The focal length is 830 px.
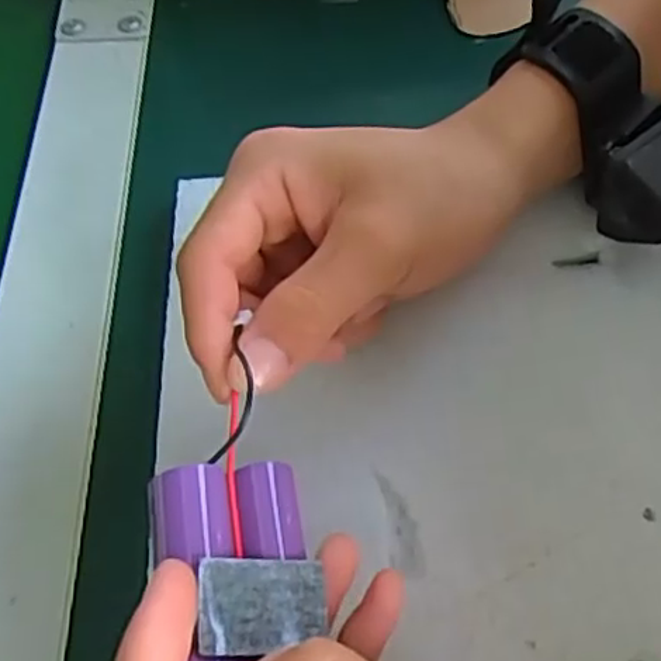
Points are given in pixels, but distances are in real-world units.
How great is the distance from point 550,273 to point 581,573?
105 millimetres

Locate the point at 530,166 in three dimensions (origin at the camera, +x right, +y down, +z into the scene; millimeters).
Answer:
(68, -55, 268)

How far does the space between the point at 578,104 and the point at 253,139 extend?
11.5 cm

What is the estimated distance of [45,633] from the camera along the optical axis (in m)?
0.269

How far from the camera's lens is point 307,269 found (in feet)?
0.779

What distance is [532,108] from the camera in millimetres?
270

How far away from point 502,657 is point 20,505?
0.502 ft

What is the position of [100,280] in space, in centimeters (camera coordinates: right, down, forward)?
(-8.2, -2.0, 32.2)

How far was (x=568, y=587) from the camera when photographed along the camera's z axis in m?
0.249

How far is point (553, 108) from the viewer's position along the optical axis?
0.271 m

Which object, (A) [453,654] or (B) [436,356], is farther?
(B) [436,356]

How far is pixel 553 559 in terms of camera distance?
0.253 metres

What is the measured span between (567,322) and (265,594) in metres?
0.142

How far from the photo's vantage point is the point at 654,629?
0.241 meters

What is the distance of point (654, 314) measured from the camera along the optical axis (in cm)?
28.4

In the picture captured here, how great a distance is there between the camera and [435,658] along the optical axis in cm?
24.3

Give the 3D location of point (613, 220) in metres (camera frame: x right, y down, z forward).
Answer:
(0.101, -0.039, 0.281)

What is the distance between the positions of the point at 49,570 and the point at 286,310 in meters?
0.111

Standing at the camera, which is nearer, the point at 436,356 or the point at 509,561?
the point at 509,561

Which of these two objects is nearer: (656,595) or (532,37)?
(656,595)

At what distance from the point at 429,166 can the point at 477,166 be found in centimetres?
1.9
